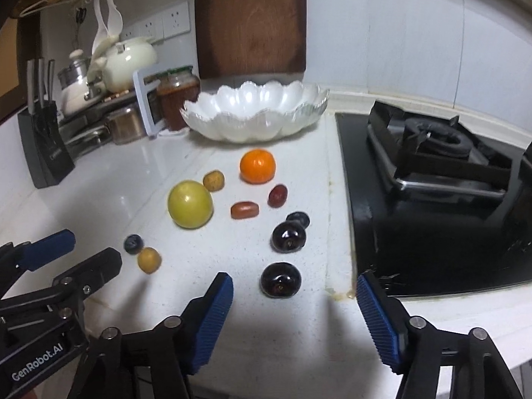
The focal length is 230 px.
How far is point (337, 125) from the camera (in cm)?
44.1
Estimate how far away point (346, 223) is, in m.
0.230
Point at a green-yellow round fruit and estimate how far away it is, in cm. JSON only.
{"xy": [189, 200], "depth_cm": 20.7}
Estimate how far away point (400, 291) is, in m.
0.160
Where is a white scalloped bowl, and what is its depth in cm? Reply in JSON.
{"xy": [269, 112], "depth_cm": 29.9}
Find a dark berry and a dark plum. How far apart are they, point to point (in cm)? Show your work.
Dark berry: pixel (133, 245), depth ≈ 19.5 cm
Dark plum: pixel (282, 279), depth ≈ 16.0 cm
Difference across the image ≈ 15.7 cm
Depth difference = 19.5 - 16.0 = 3.5 cm
Straight-line distance = sqrt(difference across the image^2 + depth difference^2) = sqrt(15.7^2 + 3.5^2) = 16.1 cm
